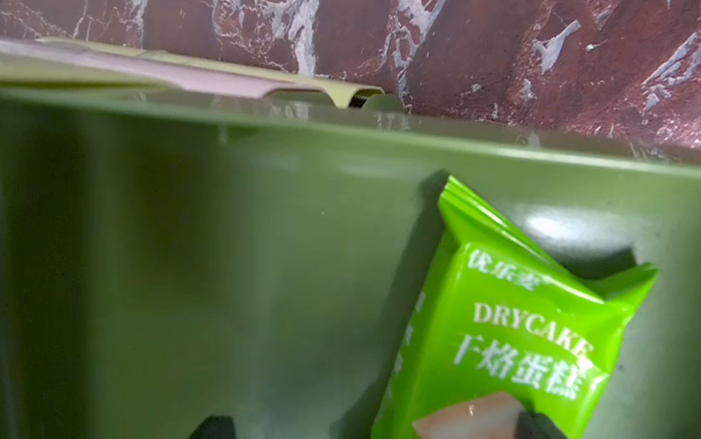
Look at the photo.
From the camera's viewpoint, the closer of the point at (329, 39) and the point at (35, 11) is the point at (329, 39).
The camera depth at the point at (616, 431) is 11 cm.
Between the point at (420, 285) and the point at (691, 97), the object deeper in the scene is the point at (691, 97).
The camera is separated from the point at (414, 396) by 10 cm.
Along the camera's viewing axis, the point at (122, 13) is 30 cm out.
The distance separating the point at (420, 285) and the point at (414, 396) is roughly 2 cm.
